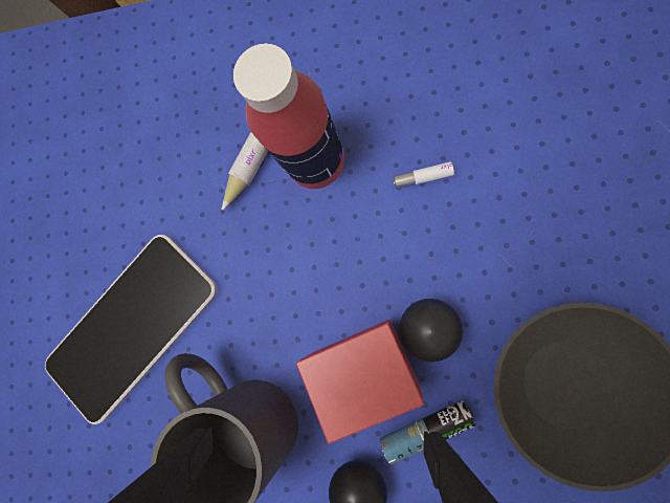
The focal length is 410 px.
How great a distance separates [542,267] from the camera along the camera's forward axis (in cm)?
29.7

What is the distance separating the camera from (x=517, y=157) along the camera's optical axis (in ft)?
1.011

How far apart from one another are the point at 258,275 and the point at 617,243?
0.265m

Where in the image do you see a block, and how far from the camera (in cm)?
[360,381], 25.3 cm

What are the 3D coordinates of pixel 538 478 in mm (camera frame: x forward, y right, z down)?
(281, 139, 155)

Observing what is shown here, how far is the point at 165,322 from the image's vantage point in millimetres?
328

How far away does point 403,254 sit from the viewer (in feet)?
1.027

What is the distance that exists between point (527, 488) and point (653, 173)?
0.238 metres

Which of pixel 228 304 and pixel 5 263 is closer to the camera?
pixel 228 304

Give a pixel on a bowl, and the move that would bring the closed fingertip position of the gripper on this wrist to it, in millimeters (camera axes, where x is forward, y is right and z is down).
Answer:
[586, 396], offset (131, 177, 30)

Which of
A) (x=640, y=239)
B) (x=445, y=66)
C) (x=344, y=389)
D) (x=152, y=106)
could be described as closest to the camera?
(x=344, y=389)

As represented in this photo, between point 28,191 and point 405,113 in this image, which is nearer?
point 405,113

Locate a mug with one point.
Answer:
[230,445]

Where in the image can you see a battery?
[414,432]

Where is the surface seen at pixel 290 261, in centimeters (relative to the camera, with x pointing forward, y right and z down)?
(32.6, -3.5, 0.8)

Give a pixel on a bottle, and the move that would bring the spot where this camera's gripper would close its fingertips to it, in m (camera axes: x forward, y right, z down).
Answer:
(289, 116), offset (0.075, -0.018, -0.140)

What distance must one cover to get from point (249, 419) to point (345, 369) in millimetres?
64

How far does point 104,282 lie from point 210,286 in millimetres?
101

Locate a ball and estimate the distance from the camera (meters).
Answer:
[430, 330], 0.262 meters

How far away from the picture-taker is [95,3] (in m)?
1.303

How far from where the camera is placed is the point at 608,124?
301 mm

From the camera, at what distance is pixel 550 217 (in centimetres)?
30.0

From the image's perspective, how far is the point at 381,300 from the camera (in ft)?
1.022
